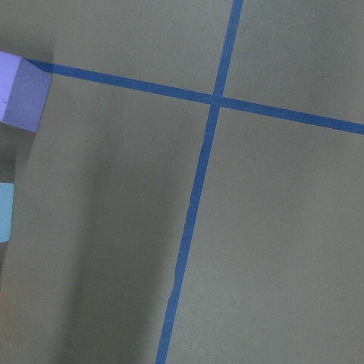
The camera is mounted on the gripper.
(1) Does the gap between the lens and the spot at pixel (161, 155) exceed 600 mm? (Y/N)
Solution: N.
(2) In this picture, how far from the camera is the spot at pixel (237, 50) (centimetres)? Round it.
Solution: 36 cm.
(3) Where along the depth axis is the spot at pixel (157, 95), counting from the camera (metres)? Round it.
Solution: 0.37 m.
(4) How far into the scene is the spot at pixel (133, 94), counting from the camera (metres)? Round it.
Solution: 0.37 m.
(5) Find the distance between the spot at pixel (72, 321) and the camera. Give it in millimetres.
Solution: 367 mm.
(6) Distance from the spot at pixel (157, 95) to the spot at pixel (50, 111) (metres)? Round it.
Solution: 0.11 m.
